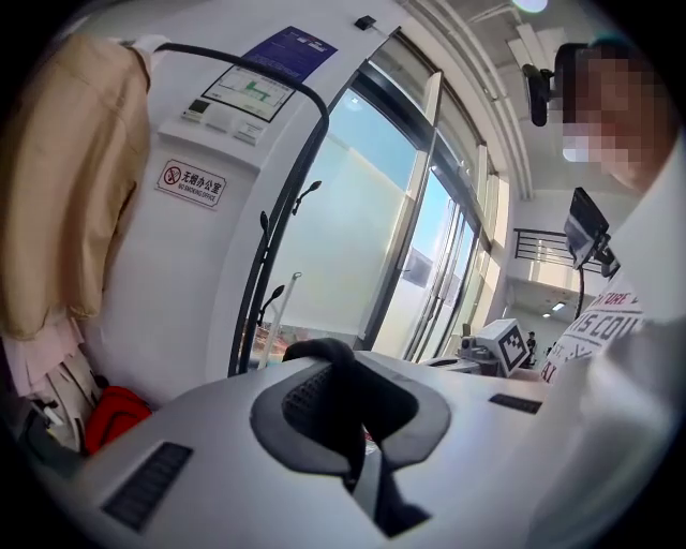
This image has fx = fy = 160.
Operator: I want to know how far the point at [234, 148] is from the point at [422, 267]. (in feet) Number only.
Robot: 5.4
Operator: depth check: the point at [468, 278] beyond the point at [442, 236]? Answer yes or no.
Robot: Yes
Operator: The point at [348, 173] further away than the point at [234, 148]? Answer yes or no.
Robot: Yes
